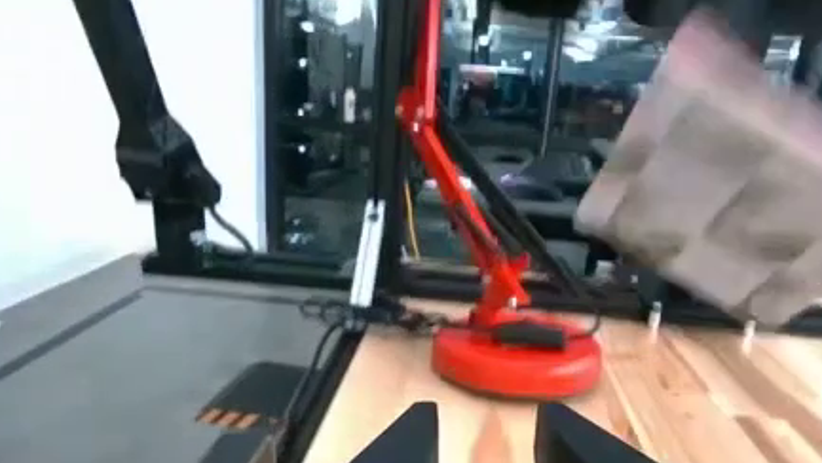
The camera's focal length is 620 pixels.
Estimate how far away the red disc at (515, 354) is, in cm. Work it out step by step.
Physical size ~ 13.9 cm
Edges: (433, 347), (601, 363)
Size in pixels = sqrt((601 - 433)**2 + (363 - 347)**2) = 169 px
Depth = focal length * physical size / size in pixels = 620 * 13.9 / 169 = 51.0 cm
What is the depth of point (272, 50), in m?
3.563
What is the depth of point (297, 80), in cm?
369.7
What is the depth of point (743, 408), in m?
0.507
